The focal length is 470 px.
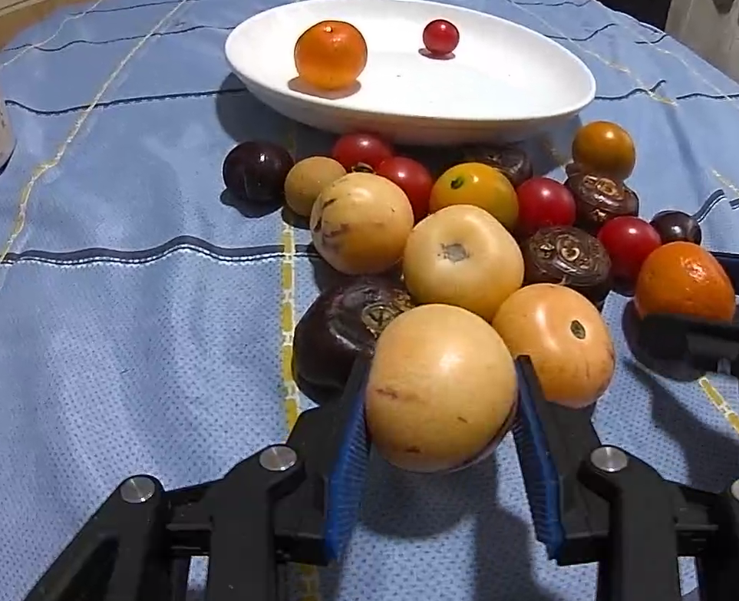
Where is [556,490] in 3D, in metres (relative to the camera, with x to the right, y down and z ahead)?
(0.030, 0.033, 0.071)

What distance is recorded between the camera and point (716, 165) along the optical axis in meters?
0.277

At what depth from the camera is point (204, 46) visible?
36.4 centimetres

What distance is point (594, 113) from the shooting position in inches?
12.35

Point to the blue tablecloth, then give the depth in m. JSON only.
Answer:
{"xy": [64, 286], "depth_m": 0.176}

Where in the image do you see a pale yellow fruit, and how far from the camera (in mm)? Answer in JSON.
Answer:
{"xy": [440, 396], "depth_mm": 94}

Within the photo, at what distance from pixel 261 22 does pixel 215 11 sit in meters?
0.207

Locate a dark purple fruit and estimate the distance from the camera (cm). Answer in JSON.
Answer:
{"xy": [340, 323], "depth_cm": 14.6}

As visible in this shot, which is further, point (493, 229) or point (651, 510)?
point (493, 229)

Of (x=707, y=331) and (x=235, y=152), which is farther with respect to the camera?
(x=235, y=152)

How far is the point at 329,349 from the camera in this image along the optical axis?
0.464ft

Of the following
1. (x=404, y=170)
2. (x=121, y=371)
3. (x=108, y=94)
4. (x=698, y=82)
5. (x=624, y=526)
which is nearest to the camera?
(x=624, y=526)

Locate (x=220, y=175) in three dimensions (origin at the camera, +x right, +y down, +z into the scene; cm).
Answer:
(-7.9, -6.3, 23.3)

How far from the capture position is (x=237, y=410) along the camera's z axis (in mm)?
147

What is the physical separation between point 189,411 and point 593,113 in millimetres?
338

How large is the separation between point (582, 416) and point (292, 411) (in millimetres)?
89

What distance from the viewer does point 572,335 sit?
136mm

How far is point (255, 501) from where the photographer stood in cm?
7.0

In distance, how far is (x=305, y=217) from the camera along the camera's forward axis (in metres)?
0.212

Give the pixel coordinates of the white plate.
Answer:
(524,110)

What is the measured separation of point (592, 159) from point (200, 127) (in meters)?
0.233
